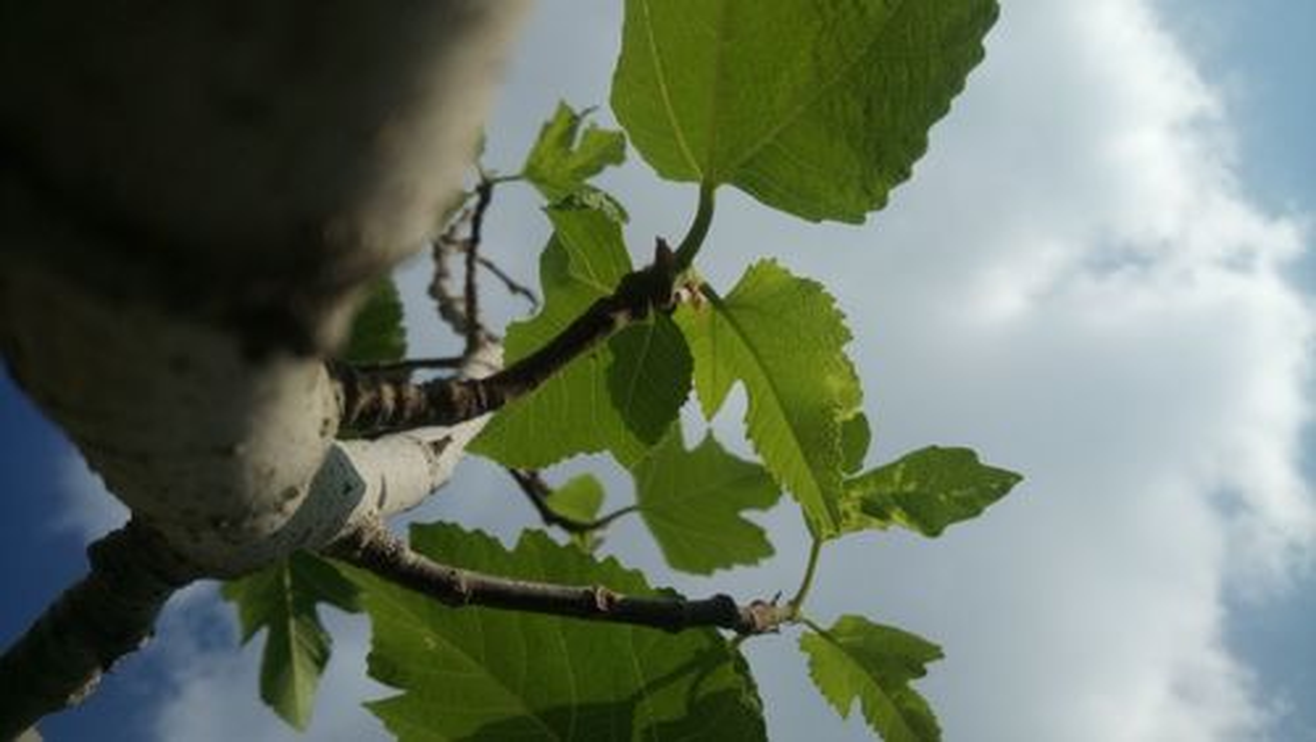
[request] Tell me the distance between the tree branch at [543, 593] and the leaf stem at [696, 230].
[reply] Somewhere around 128 millimetres.
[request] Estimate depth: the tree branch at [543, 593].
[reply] 574 millimetres.
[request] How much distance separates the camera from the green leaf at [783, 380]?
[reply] The depth is 601 millimetres.
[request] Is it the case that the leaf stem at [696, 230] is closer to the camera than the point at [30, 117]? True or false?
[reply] False
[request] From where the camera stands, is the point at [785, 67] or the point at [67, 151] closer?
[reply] The point at [67, 151] sits closer.
